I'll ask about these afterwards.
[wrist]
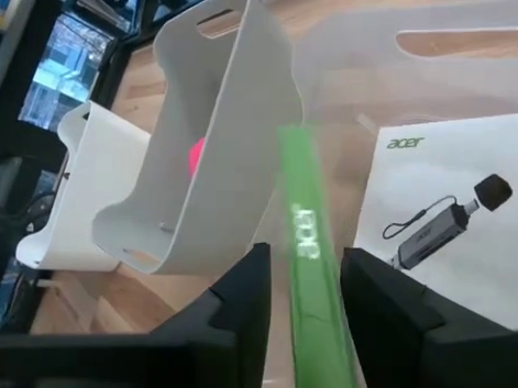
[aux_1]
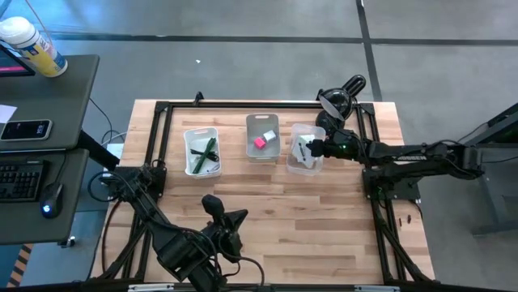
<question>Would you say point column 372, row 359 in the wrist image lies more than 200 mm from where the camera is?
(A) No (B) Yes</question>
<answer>(A) No</answer>
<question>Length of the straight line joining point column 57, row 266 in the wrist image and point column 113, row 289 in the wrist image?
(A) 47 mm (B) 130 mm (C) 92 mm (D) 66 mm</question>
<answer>(D) 66 mm</answer>
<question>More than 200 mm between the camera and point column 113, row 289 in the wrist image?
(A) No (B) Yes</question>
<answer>(B) Yes</answer>
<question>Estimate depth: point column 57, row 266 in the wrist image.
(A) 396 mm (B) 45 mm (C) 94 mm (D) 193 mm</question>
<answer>(A) 396 mm</answer>
